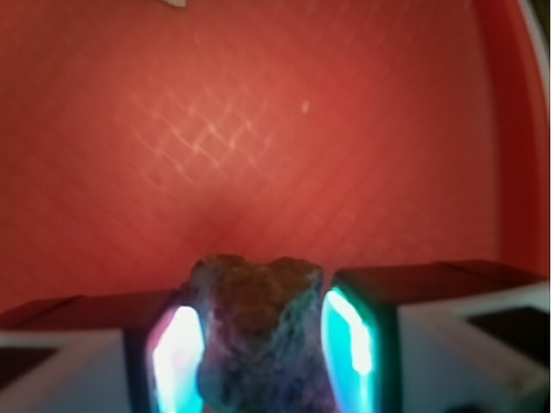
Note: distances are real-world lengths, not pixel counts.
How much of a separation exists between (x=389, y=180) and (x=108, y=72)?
9.8 cm

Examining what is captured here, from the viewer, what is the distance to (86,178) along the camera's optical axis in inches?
3.36

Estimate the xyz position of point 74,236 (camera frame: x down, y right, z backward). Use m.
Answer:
(0.008, -0.059, -0.086)

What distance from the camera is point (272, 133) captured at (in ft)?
0.30

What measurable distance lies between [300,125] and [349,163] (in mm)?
21

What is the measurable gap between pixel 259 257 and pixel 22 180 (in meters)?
0.08

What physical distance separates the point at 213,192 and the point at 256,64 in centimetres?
4.3

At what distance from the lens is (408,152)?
97 millimetres

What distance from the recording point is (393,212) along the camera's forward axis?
0.10 m

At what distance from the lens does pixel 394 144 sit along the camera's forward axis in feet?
0.32

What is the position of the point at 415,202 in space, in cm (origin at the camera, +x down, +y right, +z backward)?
(-0.3, 5.4, -9.9)

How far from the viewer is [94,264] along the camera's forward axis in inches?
3.43

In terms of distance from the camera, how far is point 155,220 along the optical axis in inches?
3.49

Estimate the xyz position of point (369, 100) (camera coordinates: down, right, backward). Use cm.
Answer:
(-3.7, 3.7, -9.4)

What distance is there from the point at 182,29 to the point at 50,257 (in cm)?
8.3

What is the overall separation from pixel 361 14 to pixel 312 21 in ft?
0.06

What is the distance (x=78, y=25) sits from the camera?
0.08 meters

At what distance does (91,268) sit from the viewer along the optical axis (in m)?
0.09
